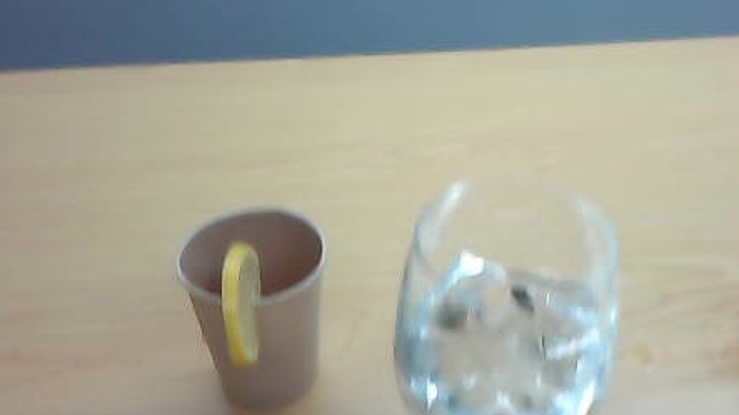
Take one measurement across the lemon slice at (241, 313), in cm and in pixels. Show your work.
True span ~ 5.6 cm
Endpoints: (241, 242), (241, 365)
Apparent span = 365 - 242 = 123 px
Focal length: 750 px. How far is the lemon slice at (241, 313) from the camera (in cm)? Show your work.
Depth = focal length * true span / apparent span = 750 * 5.6 / 123 = 34.1 cm
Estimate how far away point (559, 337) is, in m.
0.260
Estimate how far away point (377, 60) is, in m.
0.775
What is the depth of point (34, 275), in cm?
49.4
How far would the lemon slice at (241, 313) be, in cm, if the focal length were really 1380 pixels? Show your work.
Depth = focal length * true span / apparent span = 1380 * 5.6 / 123 = 62.8 cm
